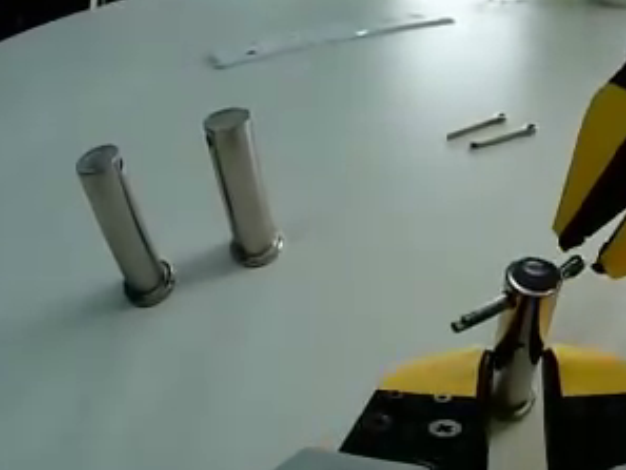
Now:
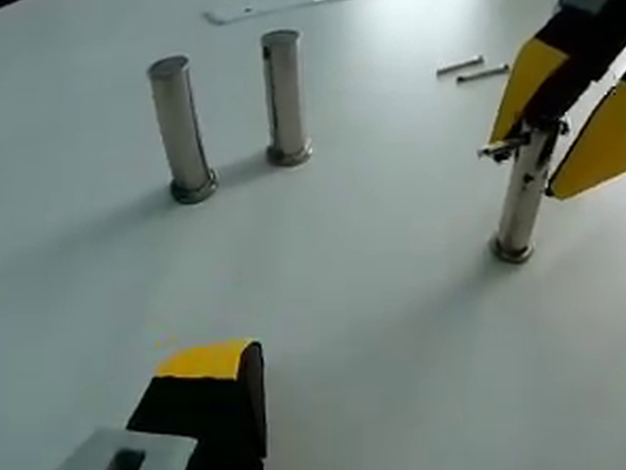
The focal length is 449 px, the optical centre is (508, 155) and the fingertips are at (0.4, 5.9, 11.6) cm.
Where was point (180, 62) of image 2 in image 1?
[109, 152]
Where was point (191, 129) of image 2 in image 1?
[131, 227]
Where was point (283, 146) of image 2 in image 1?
[245, 243]
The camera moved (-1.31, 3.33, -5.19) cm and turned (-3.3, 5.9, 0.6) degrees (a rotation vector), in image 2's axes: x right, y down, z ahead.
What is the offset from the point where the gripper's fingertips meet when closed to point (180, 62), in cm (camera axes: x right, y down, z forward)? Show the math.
In image 1: (109, 152)
Lens distortion: too large to triangulate
Estimated depth: about 14.9 cm
Right of the camera: about -13.9 cm
Down from the camera: about -3.9 cm
Offset = (right, down, depth) - fingertips = (-13.9, -3.9, 14.9) - (0.4, 5.9, 11.6) = (-14.3, -9.8, 3.3) cm
If I closed now, would that point be between the fingertips? no
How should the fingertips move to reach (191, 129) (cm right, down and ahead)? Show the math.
In image 1: (131, 227)
Lens distortion: too large to triangulate
Estimated depth: about 16.1 cm
Right of the camera: about -14.0 cm
Down from the camera: about -1.1 cm
Offset = (right, down, depth) - fingertips = (-14.0, -1.1, 16.1) - (0.4, 5.9, 11.6) = (-14.4, -7.0, 4.5) cm
If I closed now, would that point be between the fingertips? no
